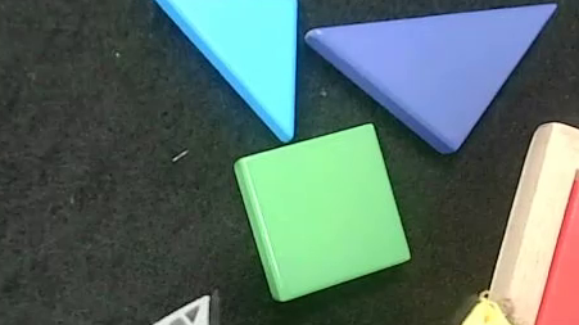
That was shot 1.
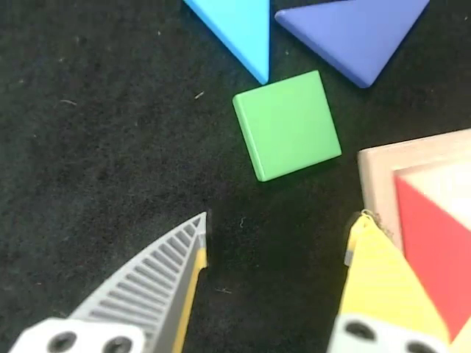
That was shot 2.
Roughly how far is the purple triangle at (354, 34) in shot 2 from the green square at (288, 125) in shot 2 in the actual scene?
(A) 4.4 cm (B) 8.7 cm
A
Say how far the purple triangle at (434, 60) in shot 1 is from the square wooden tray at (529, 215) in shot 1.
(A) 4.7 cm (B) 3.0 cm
A
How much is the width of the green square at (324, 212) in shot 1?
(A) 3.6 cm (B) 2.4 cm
A
